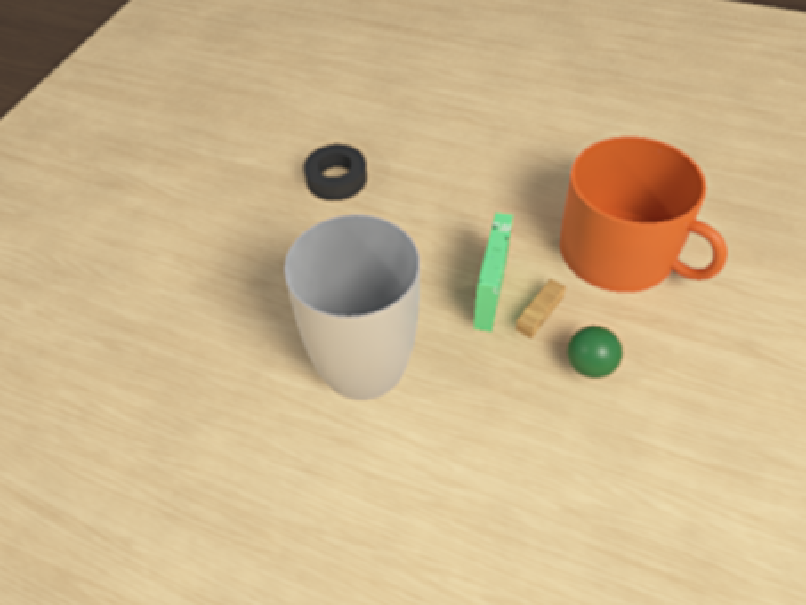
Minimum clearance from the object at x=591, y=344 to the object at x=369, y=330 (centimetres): 11 cm
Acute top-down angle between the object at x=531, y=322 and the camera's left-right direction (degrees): 54 degrees
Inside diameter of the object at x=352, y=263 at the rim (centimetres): 9 cm
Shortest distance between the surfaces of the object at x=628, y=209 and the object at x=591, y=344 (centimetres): 6 cm
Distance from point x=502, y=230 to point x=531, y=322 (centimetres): 8 cm
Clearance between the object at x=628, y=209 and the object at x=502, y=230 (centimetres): 4 cm
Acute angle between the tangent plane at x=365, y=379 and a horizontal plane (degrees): 82 degrees
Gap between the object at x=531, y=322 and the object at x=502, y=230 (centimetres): 2 cm
